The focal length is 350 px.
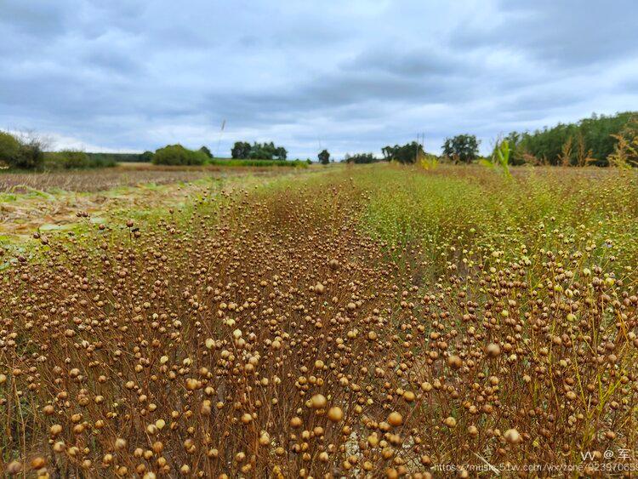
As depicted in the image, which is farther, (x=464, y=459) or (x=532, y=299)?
(x=532, y=299)

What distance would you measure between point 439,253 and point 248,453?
11.1 feet

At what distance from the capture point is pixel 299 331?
2039mm

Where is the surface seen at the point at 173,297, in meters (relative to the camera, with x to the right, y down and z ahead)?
(-1.10, 0.44, 2.66)

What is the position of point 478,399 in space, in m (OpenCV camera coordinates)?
(0.64, 0.64, 1.42)

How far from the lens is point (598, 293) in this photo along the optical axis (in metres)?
1.89

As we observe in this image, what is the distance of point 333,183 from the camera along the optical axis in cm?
877

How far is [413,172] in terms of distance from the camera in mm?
13070

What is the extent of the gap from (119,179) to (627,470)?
55.3 feet

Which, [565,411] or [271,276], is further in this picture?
[271,276]

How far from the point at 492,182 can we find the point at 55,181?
13551mm

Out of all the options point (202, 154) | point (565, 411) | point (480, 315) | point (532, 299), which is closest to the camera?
point (565, 411)

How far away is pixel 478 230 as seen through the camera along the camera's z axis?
447 cm

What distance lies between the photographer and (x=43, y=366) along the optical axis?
1989 millimetres

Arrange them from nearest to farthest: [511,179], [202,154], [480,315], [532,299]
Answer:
[532,299] → [480,315] → [511,179] → [202,154]

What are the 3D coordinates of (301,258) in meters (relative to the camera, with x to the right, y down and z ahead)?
(-0.16, 0.17, 3.17)

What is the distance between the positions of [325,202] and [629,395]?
14.6 feet

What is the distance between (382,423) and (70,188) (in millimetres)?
12062

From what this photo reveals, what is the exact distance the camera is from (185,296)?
210 centimetres

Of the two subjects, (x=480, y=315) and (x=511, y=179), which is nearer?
(x=480, y=315)

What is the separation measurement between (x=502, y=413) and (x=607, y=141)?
4688 cm

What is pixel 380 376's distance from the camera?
1.59m

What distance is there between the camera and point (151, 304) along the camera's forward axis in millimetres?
2102
